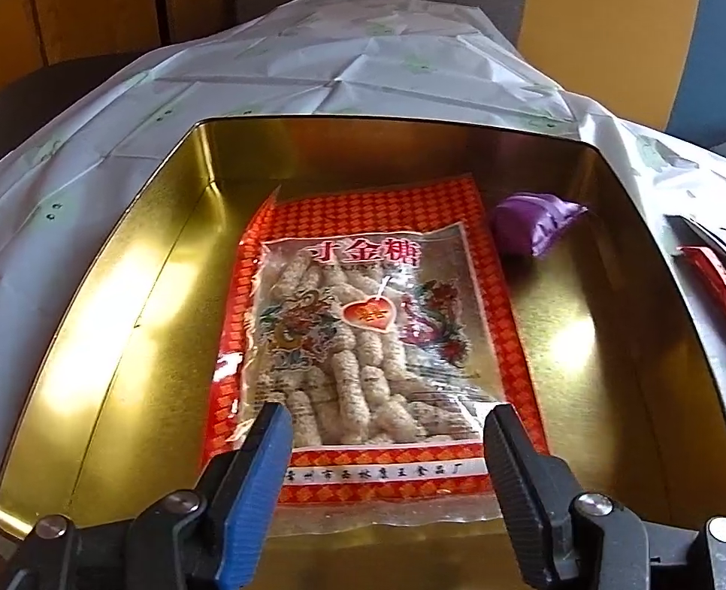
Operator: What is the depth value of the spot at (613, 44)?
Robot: The spot at (613, 44) is at a depth of 76.1 cm.
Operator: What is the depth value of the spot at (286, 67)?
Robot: The spot at (286, 67) is at a depth of 46.3 cm.
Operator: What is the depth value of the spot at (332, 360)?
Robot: The spot at (332, 360) is at a depth of 20.1 cm.
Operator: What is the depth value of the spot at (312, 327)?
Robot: The spot at (312, 327) is at a depth of 21.6 cm.
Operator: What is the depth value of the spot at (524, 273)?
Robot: The spot at (524, 273) is at a depth of 25.5 cm.
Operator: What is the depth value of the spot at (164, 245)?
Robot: The spot at (164, 245) is at a depth of 26.4 cm.
